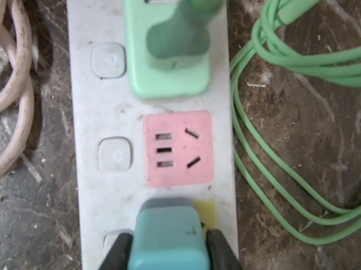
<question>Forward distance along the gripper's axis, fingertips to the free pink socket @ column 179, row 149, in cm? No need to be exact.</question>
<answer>About 4 centimetres.</answer>
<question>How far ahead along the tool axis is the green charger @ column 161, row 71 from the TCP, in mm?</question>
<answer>About 7 millimetres.</answer>
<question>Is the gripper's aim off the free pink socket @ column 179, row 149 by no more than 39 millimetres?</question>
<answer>Yep.</answer>
